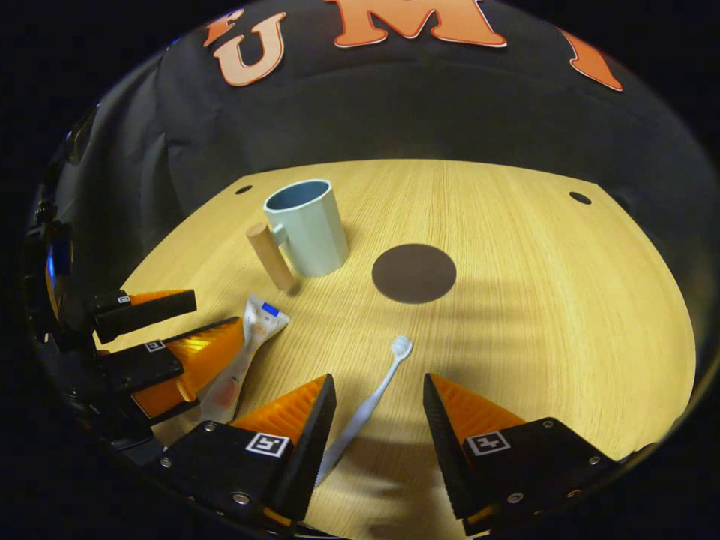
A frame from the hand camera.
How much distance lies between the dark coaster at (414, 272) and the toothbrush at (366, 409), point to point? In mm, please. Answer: 149
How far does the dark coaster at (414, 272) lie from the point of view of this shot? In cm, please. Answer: 24
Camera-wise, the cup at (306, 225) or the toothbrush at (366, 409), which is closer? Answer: toothbrush
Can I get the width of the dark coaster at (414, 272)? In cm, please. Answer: 8
